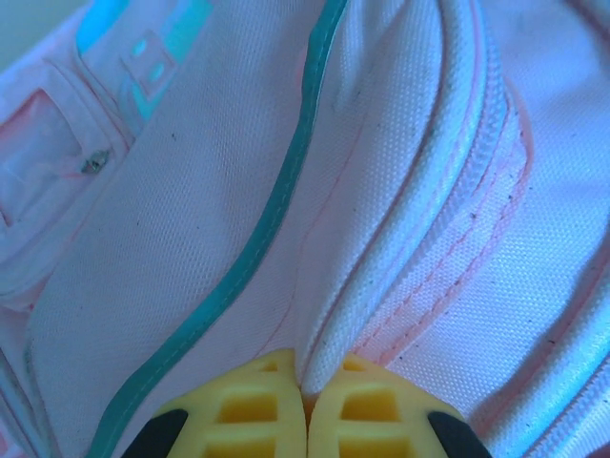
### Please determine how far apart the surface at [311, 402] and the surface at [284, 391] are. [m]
0.006 m

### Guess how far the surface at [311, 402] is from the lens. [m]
0.067 m

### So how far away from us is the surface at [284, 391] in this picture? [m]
0.070 m

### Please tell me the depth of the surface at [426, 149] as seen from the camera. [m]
0.074 m

